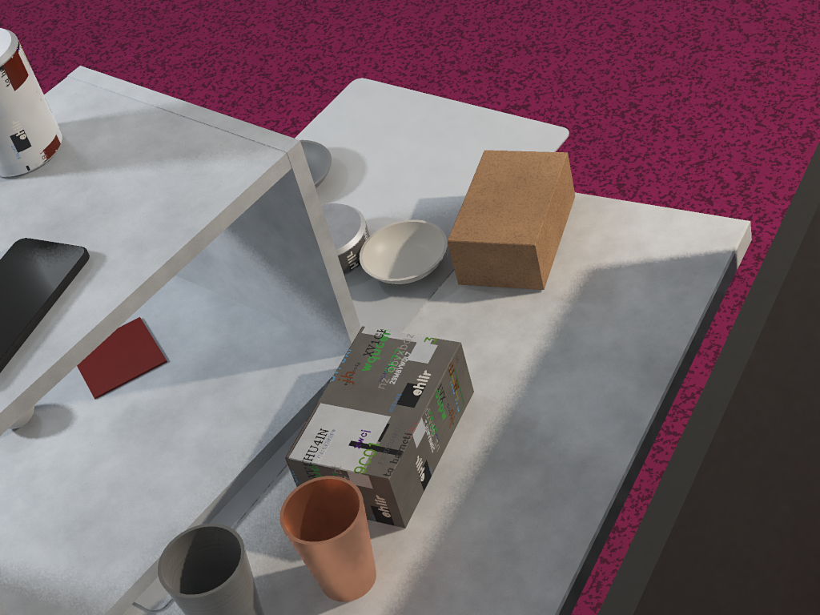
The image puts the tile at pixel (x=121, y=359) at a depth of 1.45 meters.
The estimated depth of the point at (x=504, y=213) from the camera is 1.42 meters.
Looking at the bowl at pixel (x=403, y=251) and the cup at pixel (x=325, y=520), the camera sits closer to the cup.
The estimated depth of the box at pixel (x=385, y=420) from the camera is 1.25 meters.
